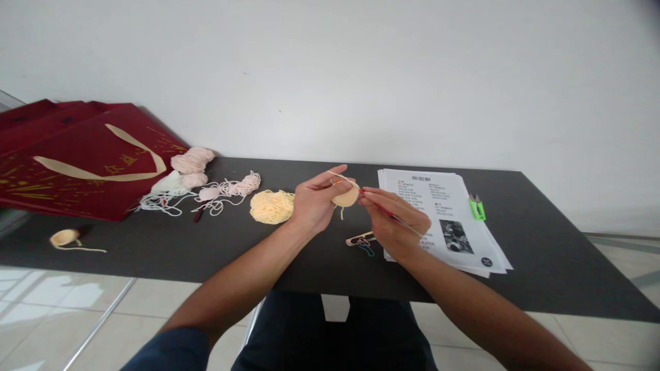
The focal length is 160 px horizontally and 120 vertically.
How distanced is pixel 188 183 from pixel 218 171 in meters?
0.13

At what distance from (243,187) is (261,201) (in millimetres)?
94

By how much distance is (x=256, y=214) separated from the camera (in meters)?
0.33

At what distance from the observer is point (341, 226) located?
0.37 meters

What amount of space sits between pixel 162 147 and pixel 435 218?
28.84 inches

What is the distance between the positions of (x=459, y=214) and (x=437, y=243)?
0.389 feet

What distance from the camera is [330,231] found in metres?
0.38

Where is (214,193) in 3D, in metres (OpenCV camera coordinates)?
(-0.292, 0.032, 0.413)

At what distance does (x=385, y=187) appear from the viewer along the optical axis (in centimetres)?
42.5

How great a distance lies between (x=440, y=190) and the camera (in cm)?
41.9

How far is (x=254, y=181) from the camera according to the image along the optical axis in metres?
0.41

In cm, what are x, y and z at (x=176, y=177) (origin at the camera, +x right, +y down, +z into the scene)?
(-40.4, -2.4, 42.6)

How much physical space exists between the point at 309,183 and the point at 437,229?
1.032 feet

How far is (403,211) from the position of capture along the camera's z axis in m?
0.20

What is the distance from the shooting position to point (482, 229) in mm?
349

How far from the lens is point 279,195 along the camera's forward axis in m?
0.37

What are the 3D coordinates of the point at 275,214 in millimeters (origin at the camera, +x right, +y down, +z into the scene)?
(-106, 82, 327)
